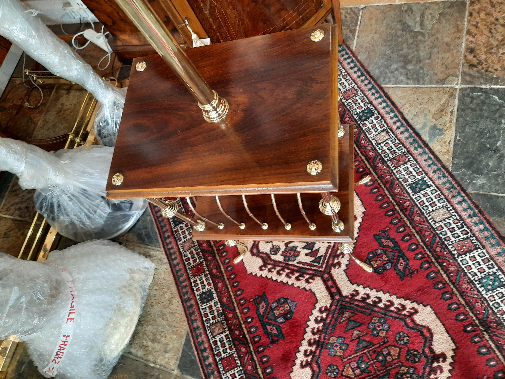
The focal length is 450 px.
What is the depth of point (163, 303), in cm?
115.3
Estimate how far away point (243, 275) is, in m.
1.13
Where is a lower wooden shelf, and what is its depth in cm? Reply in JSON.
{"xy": [285, 211], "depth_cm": 93.8}
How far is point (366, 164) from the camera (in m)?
1.13
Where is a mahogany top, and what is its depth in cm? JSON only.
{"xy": [250, 129], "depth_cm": 76.0}
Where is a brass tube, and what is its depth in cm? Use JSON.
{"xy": [303, 213], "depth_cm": 83.6}
